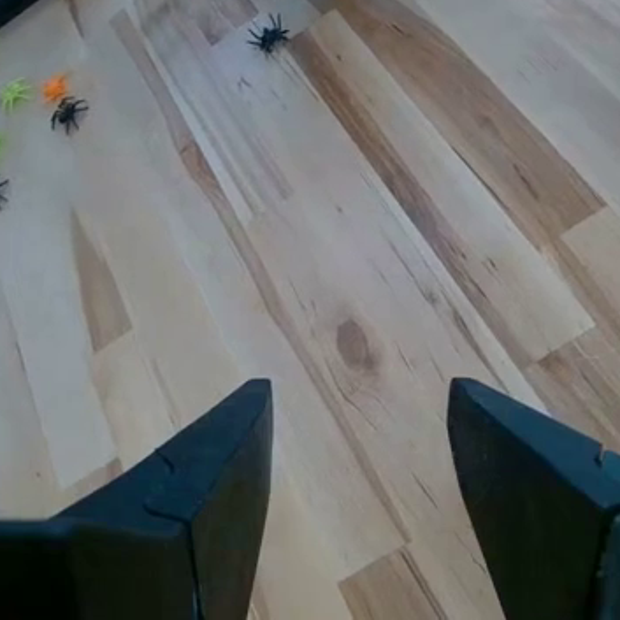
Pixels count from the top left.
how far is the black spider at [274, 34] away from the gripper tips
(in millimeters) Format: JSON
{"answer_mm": 373}
